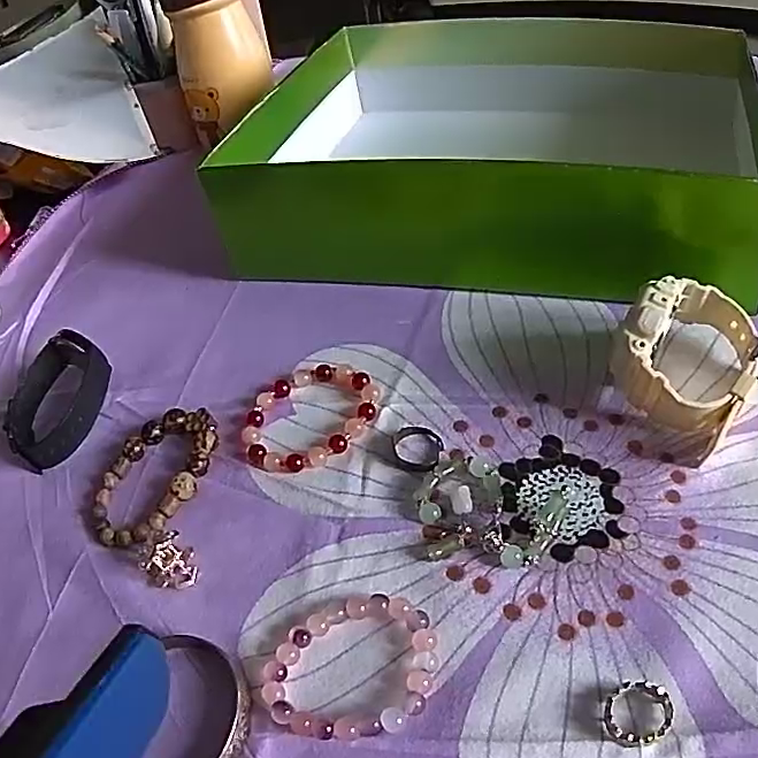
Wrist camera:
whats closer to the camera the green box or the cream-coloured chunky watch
The cream-coloured chunky watch.
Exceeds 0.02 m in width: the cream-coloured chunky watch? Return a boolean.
True
